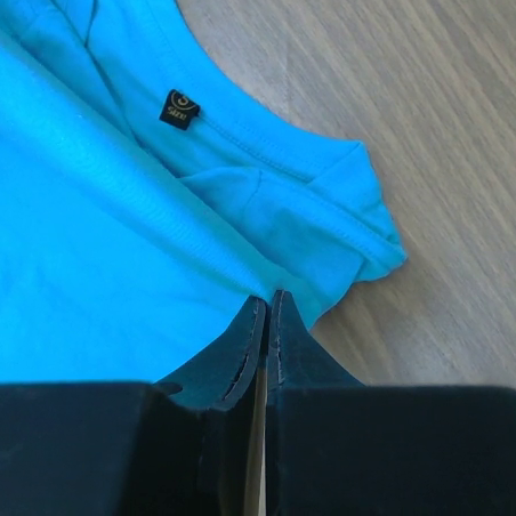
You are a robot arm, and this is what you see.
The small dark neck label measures 0.014 m across.
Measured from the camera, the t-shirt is 0.225 m away.
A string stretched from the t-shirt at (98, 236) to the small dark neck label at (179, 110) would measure 0.075 m.
